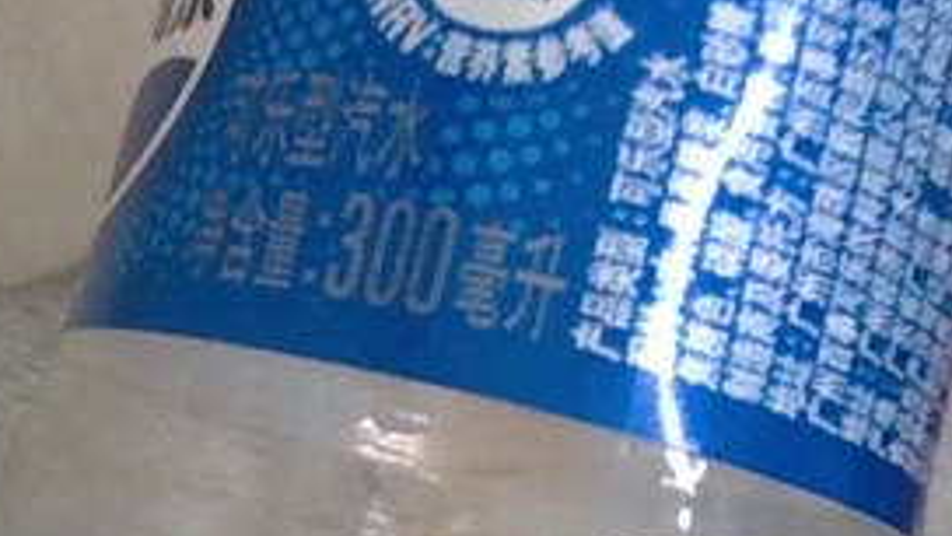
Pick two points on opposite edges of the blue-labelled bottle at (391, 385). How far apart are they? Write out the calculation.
True size ~ 5.3 cm
Edges: (78, 312), (923, 511)
Size in pixels = sqrt((923 - 78)**2 + (511 - 312)**2) = 868 px
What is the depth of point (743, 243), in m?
0.07
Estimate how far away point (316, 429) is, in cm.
7.4
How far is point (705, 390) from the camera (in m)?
0.07
